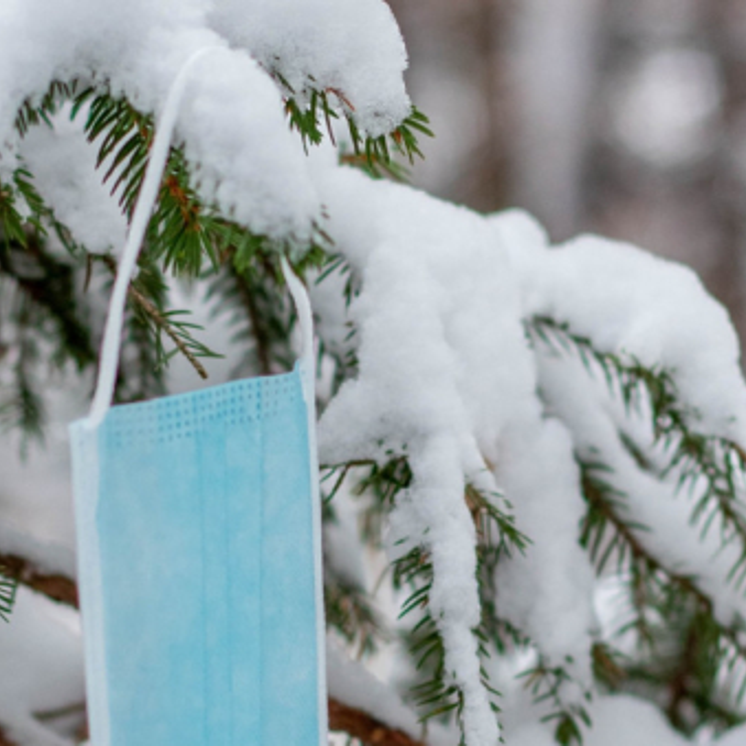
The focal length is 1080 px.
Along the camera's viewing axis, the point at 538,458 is 0.477 m out.
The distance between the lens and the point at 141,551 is 0.363 m.
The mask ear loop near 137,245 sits 0.345 m from the camera.
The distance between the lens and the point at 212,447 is 0.374 m.
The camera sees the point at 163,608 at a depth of 0.366 m.
